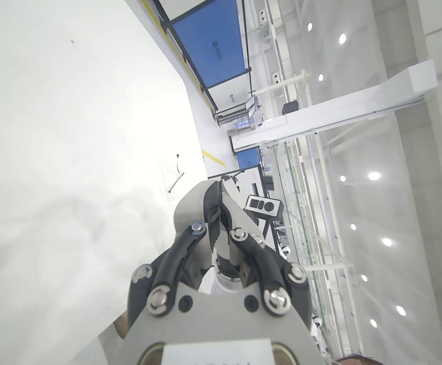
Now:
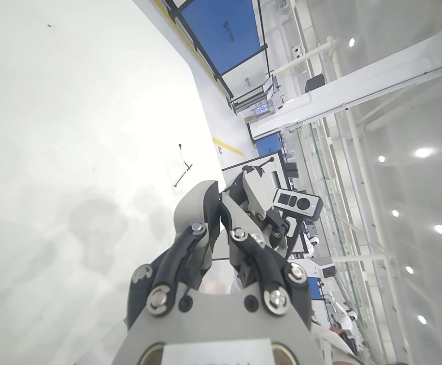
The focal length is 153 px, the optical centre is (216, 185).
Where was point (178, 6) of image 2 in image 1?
[171, 19]
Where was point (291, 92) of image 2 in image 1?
[270, 112]
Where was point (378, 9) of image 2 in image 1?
[340, 54]
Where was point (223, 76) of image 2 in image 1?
[209, 90]
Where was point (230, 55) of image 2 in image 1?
[218, 72]
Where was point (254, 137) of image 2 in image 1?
[235, 149]
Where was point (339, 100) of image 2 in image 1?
[309, 125]
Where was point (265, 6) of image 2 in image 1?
[251, 33]
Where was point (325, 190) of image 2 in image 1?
[296, 203]
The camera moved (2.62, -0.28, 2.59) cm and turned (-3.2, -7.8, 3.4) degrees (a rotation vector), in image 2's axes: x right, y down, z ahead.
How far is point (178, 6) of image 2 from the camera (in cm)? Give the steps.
Match in image 1: (171, 19)
Lens distortion: small
Without the rotation = (171, 19) rotated by (3.2, 7.8, -3.4) degrees = (181, 8)
Disparity in x = 181 - 178 = 3 px, too small to triangulate
Depth ≈ 138.4 cm
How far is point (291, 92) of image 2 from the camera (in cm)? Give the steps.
Match in image 1: (270, 112)
Lens distortion: small
Without the rotation = (270, 112) rotated by (3.2, 7.8, -3.4) degrees = (292, 92)
Disparity in x = 292 - 291 = 1 px, too small to triangulate
Depth ≈ 353.2 cm
